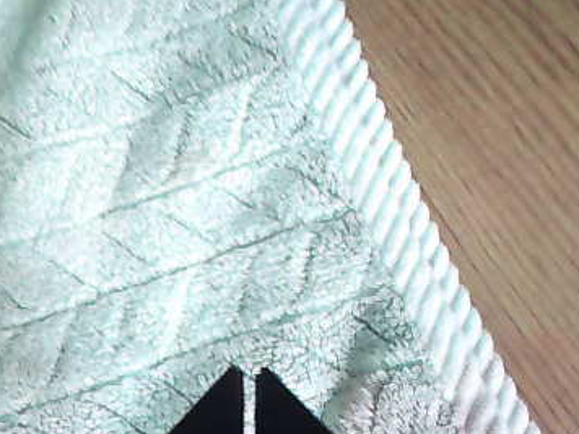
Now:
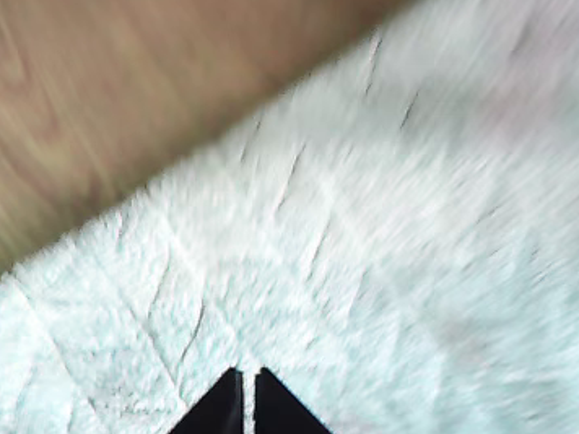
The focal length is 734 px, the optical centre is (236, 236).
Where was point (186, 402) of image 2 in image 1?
[10, 216]
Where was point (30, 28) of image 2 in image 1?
out of view
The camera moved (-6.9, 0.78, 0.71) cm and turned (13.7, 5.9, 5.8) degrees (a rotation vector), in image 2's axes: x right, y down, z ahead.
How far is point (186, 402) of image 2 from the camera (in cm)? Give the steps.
In image 1: (10, 216)
Lens distortion: small
Without the rotation = (10, 216) rotated by (-13.7, -5.9, -5.8) degrees = (-75, 425)
Shift in x = -75 - 186 = -261 px
Pixels from centre = -75 - 236 = -311 px
Depth = (focal length × move right - pixels from centre × move ahead) / shift = (734 × (-6.9) - (-311) × 0.71) / (-261) = (-5064.6 - (-220.81)) / (-261) = -4843.79 / (-261) = 18.6 cm
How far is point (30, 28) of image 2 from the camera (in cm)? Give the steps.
In image 1: out of view, so can't triangulate
Depth ≈ 23.6 cm
